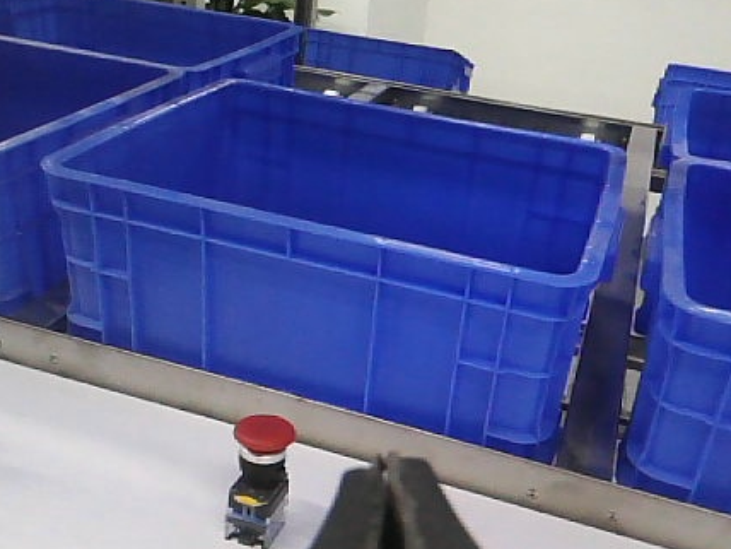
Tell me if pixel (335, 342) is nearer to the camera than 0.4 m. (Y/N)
N.
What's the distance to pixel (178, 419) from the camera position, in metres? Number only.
0.670
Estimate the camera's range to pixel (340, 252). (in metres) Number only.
0.595
